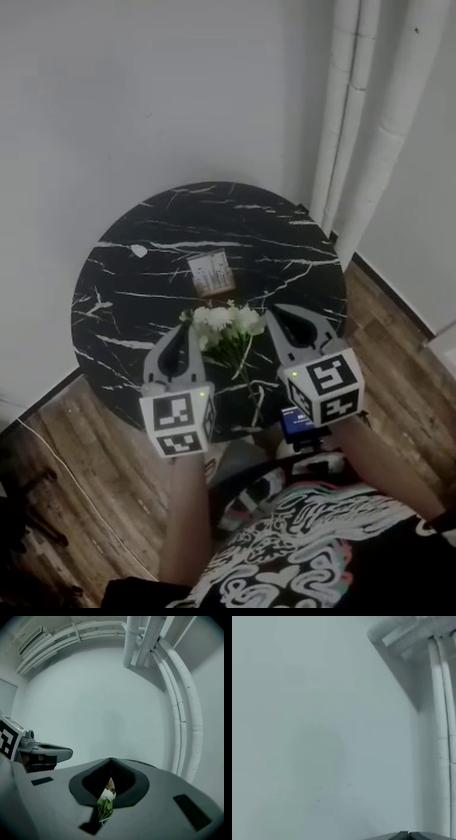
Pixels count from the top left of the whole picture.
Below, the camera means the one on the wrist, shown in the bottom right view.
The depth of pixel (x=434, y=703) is 73.2 centimetres.
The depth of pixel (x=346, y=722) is 74.6 centimetres.
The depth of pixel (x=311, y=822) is 54.8 centimetres.
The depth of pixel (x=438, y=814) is 56.0 centimetres.
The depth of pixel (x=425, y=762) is 88.7 centimetres.
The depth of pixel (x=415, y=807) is 80.5 centimetres.
